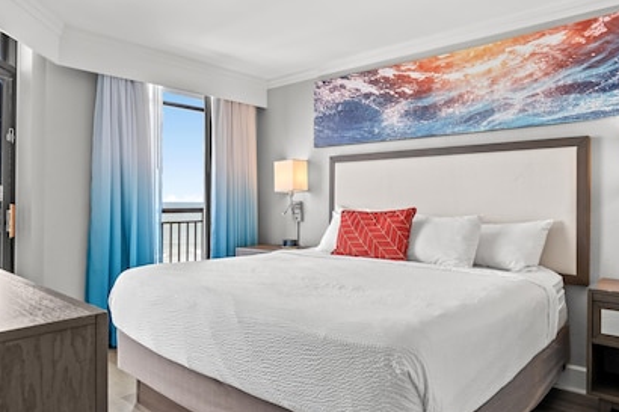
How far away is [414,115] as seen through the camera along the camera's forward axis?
148 inches

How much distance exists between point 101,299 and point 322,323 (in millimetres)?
2688

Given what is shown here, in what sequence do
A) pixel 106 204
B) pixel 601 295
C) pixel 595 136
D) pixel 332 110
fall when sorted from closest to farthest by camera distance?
pixel 601 295 < pixel 595 136 < pixel 106 204 < pixel 332 110

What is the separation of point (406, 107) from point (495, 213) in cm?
117

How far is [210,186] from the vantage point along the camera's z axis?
15.1ft

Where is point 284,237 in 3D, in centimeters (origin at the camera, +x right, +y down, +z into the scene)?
(-28, 34, 481)

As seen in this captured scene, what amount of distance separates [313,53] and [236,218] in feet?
6.13

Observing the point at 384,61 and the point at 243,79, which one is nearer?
the point at 384,61

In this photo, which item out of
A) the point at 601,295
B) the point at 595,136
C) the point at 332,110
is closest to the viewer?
the point at 601,295

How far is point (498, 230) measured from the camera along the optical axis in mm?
3108

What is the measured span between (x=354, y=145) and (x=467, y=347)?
2.78 m

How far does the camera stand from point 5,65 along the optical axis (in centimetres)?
310

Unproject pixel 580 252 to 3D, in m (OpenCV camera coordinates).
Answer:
(1.76, 0.30, 2.93)

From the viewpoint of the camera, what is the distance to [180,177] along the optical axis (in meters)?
4.91

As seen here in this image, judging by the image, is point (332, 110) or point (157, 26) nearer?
point (157, 26)

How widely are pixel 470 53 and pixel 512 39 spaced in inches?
12.0

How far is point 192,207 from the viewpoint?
194 inches

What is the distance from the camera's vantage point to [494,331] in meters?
1.84

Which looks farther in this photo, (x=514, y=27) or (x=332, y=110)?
(x=332, y=110)

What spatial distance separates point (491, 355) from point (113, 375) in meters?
2.50

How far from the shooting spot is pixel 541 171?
309 cm

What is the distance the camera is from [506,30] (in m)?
3.27

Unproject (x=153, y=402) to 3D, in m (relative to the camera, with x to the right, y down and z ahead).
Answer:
(-0.88, 1.10, 2.48)
